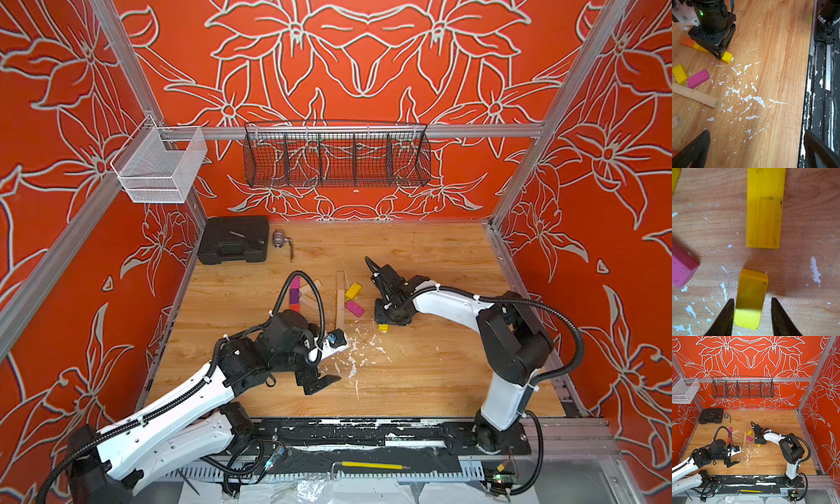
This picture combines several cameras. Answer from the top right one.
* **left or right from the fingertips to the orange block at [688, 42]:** left
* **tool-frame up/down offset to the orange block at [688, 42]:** up 53 millimeters
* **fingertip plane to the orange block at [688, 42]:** 294 millimeters
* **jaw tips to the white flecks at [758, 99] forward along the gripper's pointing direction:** 148 millimeters
